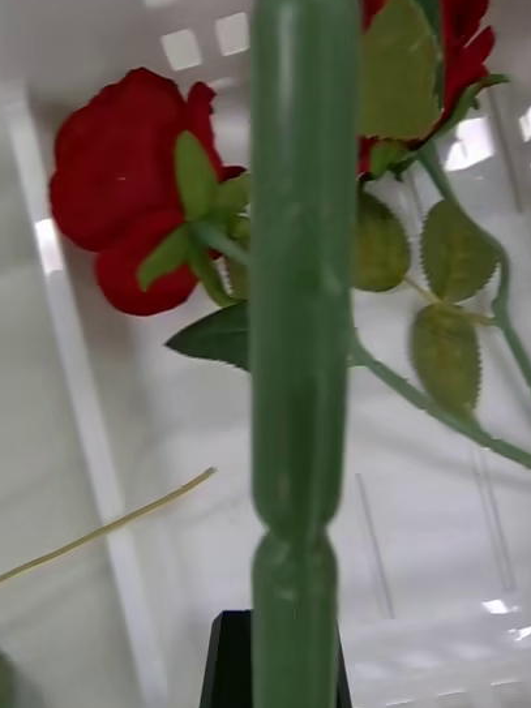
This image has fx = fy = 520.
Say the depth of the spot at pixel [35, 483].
27.0 centimetres
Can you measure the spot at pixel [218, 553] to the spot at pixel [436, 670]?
11.8 centimetres
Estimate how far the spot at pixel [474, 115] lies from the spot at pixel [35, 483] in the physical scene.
29.1 centimetres
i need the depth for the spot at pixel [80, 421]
22.6 centimetres
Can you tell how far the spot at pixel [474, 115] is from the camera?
25.1 centimetres
